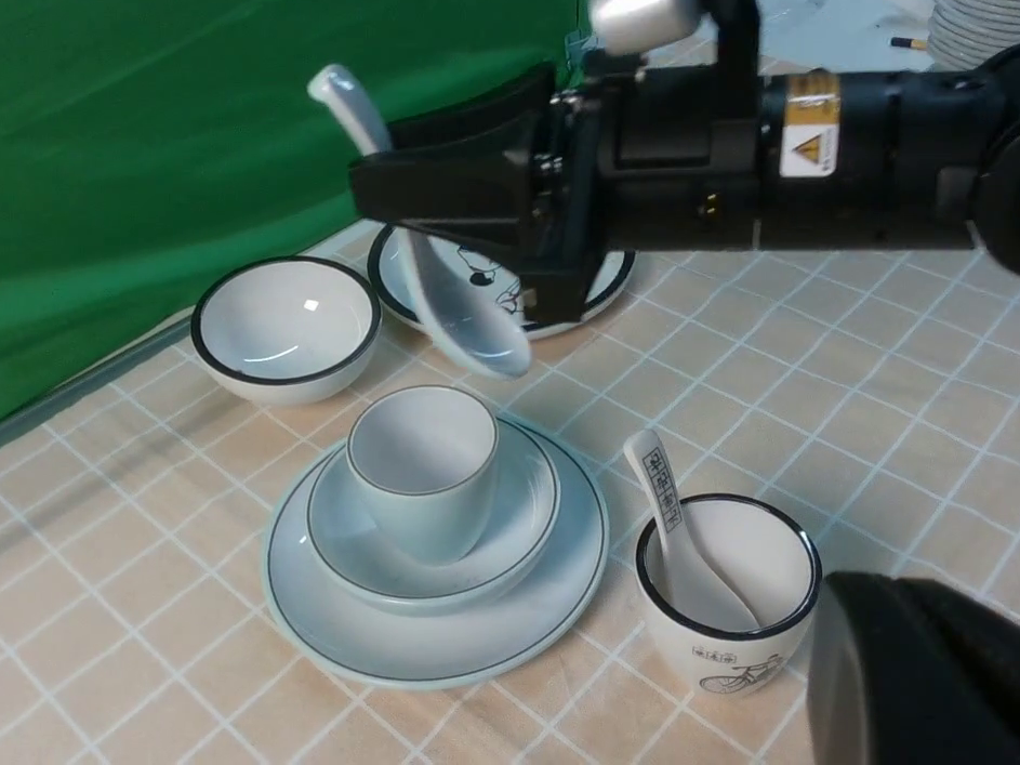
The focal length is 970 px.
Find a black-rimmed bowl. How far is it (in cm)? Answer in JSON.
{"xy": [288, 327], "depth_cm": 62.5}
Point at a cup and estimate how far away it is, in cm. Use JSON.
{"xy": [422, 463], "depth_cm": 48.7}
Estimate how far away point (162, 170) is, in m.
0.64
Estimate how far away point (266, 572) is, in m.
0.49
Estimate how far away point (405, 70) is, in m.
0.75
